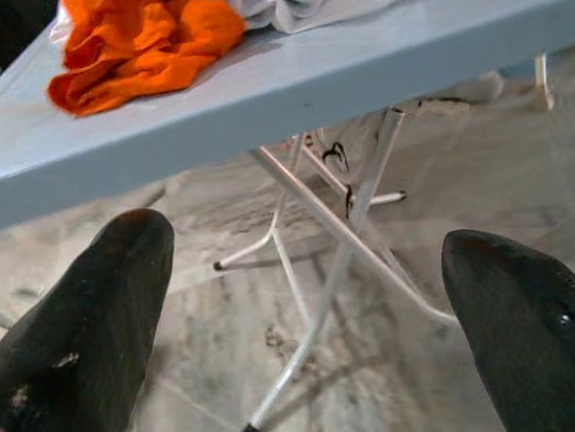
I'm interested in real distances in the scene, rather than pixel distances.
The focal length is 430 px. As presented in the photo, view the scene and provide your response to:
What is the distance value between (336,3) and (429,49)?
0.323 ft

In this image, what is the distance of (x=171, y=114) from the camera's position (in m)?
0.274

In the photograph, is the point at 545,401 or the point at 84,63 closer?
the point at 545,401

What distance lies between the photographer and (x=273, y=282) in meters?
1.136

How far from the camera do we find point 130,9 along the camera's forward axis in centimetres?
32.1

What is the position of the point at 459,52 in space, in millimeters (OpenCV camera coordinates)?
(119, -113, 292)

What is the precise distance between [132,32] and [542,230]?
1.073 meters

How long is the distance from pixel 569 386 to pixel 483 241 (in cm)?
3.2

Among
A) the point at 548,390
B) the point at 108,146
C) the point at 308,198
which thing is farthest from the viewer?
the point at 308,198

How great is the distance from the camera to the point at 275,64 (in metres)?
0.301

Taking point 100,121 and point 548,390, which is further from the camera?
point 100,121

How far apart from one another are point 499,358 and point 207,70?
0.294 m

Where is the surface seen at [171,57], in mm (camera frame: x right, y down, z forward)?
(-84, -115, 306)

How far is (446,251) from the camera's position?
0.100m

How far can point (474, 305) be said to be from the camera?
8.8cm

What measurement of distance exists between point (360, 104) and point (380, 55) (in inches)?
1.34

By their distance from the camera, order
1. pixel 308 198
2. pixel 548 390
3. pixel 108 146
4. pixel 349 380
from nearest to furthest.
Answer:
pixel 548 390 → pixel 108 146 → pixel 308 198 → pixel 349 380

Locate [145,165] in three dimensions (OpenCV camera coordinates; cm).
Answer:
(-9.5, -3.4, 28.4)

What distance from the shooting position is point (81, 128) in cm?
29.1

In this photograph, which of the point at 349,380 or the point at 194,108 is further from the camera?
the point at 349,380

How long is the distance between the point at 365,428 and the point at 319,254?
47.8cm

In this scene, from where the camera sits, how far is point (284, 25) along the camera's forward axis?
1.106 feet

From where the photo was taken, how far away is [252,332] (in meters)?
1.031
